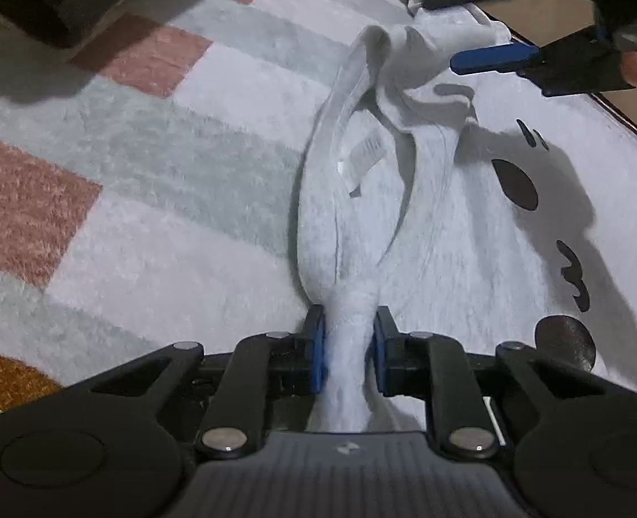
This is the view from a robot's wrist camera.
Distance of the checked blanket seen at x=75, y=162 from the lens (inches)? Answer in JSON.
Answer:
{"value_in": 6.7}
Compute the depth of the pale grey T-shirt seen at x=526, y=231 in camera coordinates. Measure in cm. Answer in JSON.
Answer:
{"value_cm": 25.3}
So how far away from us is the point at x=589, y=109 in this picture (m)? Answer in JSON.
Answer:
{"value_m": 0.452}
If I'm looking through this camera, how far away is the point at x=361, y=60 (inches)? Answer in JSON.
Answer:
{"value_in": 9.2}
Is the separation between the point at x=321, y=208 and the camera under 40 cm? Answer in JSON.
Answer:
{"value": true}
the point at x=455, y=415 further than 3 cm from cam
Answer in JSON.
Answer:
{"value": true}
